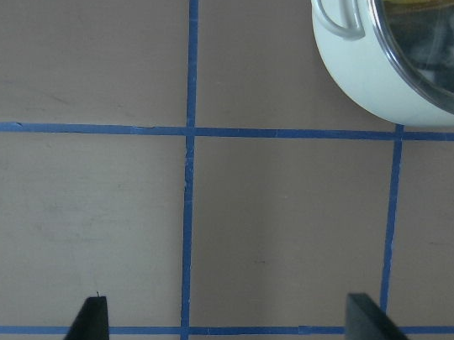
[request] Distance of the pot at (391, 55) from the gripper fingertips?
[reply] It measures 0.249 m.
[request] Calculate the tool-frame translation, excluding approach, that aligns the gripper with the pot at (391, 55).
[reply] You'd move 0.144 m right and 0.127 m up.
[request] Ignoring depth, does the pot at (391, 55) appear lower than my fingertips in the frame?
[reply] No.
